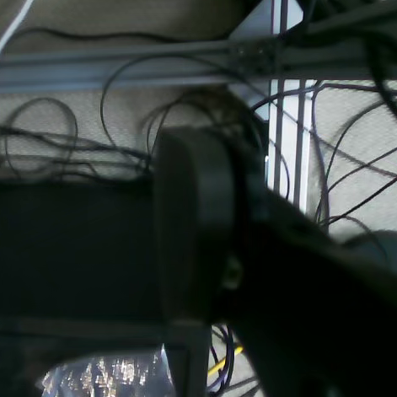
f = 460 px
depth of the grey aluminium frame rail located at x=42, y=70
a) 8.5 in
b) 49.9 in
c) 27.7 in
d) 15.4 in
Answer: c) 27.7 in
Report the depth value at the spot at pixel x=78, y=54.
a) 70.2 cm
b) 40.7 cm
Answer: a) 70.2 cm
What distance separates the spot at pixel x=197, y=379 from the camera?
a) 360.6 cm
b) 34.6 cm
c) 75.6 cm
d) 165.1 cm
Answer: b) 34.6 cm
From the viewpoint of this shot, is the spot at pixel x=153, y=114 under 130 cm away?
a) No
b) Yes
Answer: b) Yes
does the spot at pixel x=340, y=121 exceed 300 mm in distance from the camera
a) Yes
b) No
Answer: a) Yes
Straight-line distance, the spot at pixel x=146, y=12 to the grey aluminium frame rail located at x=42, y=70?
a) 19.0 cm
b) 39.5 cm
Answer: a) 19.0 cm
